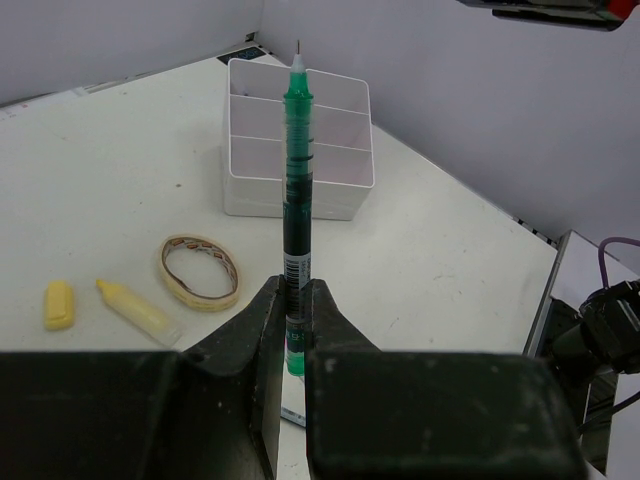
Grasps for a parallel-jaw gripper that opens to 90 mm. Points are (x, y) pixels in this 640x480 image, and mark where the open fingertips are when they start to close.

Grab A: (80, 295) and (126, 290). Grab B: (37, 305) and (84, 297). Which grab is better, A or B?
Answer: B

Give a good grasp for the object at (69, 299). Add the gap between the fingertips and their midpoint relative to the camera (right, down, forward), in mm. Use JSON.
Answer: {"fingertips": [[34, 309], [87, 304]], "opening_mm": 45, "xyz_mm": [-242, 61, 375]}

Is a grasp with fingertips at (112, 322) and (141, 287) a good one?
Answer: Yes

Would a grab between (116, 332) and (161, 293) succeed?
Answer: Yes

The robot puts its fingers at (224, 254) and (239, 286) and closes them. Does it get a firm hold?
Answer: No

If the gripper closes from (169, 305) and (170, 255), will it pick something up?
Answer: No

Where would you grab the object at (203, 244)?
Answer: [[159, 289], [243, 285]]

